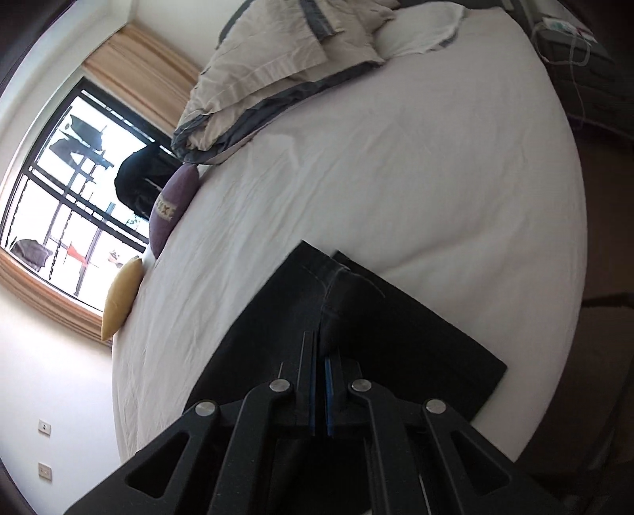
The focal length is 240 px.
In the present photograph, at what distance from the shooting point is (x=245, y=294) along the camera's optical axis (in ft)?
0.970

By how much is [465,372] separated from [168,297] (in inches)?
22.89

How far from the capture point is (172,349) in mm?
365

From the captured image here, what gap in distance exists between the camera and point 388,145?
0.884 feet

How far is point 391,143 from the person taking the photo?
0.268 metres

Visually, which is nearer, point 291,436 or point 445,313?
point 291,436

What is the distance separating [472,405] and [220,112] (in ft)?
2.990

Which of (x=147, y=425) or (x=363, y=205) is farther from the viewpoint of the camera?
(x=147, y=425)

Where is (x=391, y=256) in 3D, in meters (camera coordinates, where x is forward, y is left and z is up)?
(0.195, -0.062, 0.013)

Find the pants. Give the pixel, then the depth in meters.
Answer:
(396,337), 0.155 meters

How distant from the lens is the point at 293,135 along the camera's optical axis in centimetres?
49.5

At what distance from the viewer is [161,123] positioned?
1.664 meters

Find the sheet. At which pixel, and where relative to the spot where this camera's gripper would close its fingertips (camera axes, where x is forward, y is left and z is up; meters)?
(396, 159), offset (0.119, -0.091, 0.168)

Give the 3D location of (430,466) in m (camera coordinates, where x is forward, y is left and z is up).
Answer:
(0.047, -0.032, -0.055)

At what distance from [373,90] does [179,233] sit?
2.349 ft

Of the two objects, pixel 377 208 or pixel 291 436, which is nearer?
pixel 291 436

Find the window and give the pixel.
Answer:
(71, 178)

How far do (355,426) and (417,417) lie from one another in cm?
2.0

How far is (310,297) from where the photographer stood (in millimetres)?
205

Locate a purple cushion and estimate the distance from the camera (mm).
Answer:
[170,206], 849 mm

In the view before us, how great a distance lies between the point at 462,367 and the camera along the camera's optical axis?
0.118m
